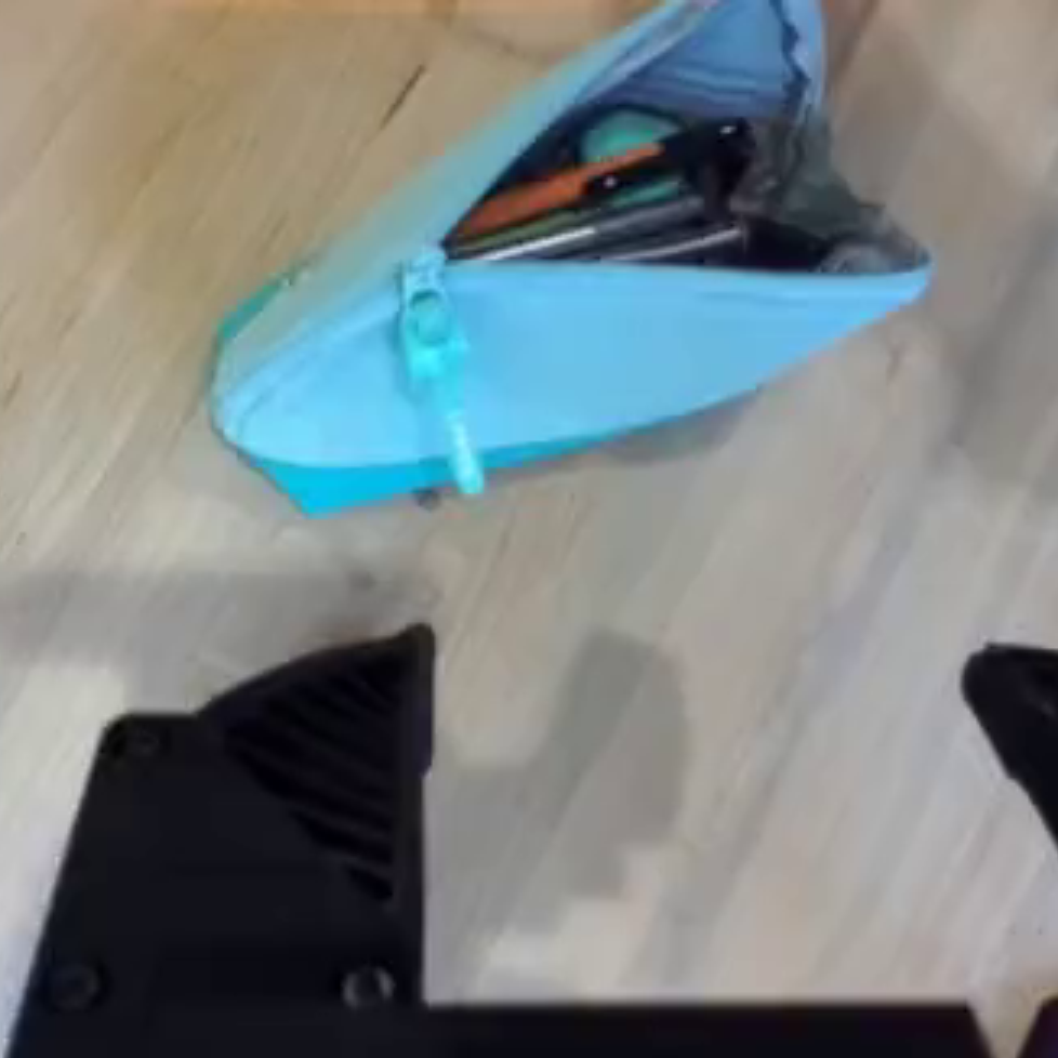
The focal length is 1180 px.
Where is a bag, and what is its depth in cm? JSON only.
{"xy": [420, 371], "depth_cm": 34.6}
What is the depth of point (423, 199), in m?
0.336
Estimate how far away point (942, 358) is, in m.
0.466
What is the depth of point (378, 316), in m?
0.333
